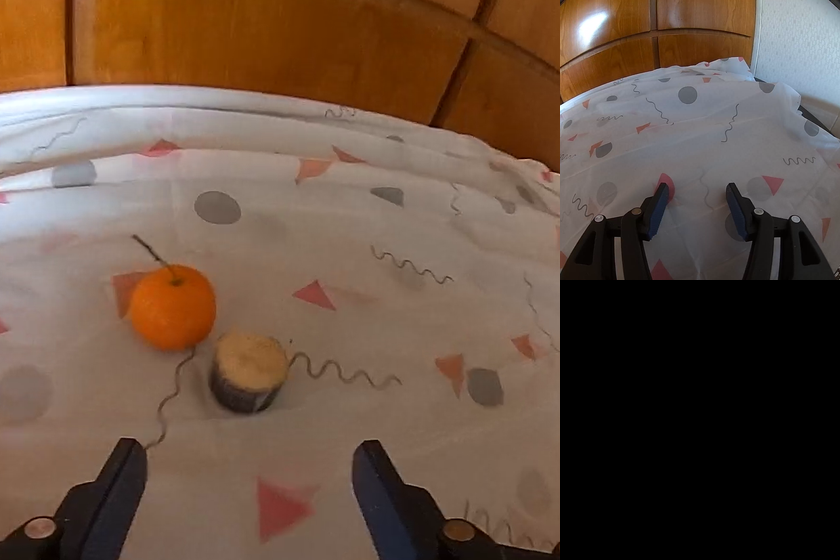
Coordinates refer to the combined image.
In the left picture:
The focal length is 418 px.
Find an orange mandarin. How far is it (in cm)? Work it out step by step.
Position in the image: (174, 306)
Endpoints: (140, 337), (182, 265)
Size in the image = √((182 − 140)² + (337 − 265)²) = 83 px
Real size ≈ 3.8 cm
Distance from the camera = focal length × real size ÷ size in the image = 418 × 3.8 ÷ 83 = 19.1 cm
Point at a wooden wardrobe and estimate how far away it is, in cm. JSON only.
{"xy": [252, 14], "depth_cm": 27.9}
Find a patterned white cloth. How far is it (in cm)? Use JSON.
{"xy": [319, 217], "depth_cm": 27.6}
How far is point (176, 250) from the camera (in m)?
0.23
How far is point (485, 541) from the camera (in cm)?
6.7
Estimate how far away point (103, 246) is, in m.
0.23
